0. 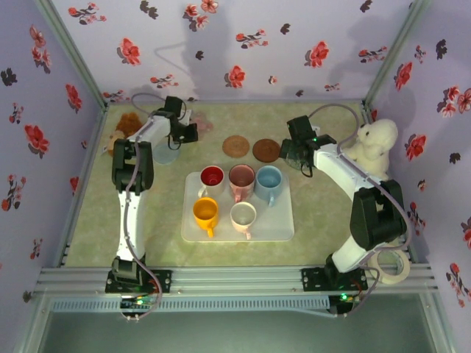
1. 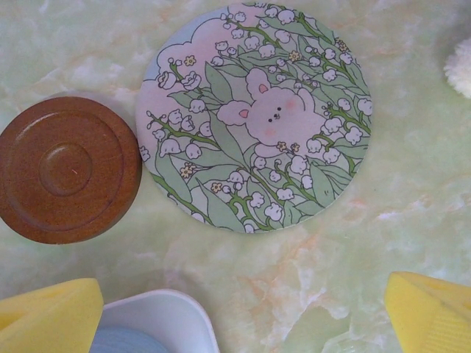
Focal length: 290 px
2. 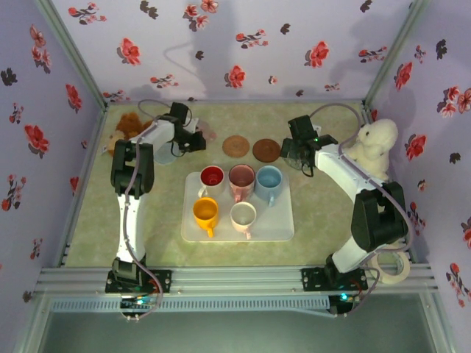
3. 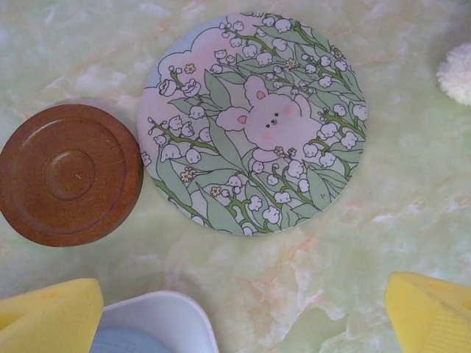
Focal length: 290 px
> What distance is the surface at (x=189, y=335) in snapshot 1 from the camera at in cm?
The surface at (x=189, y=335) in snapshot 1 sits about 19.3 centimeters away.
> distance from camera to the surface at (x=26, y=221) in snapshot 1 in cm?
The depth is 20.3 centimeters.
